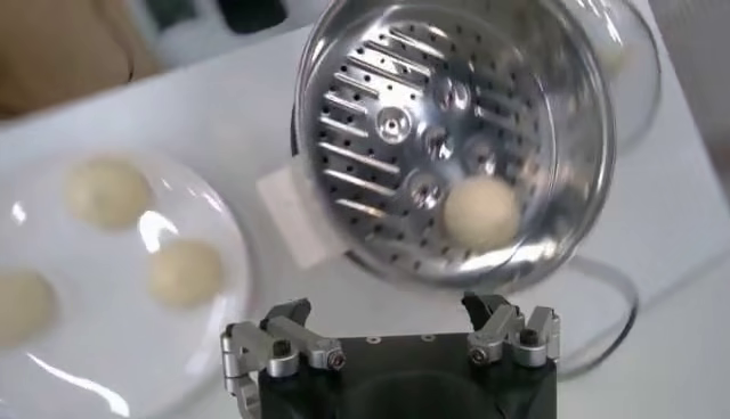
### Depth reading at the point at (x=656, y=345) in centimeters? Roughly is fine. Write numbers in words.
Fifty-nine centimetres.

### What depth would a depth sensor at the camera report for the point at (x=572, y=227) in centimeters? Roughly is fine. Write numbers in words.
Thirty-five centimetres.

### Which is closer to the camera if you compare the point at (x=657, y=273) and the point at (x=294, y=240)?
The point at (x=294, y=240).

### Give me the depth of the point at (x=492, y=162). Use centimeters. Roughly is fine. Write numbers in words.
Thirty-eight centimetres.

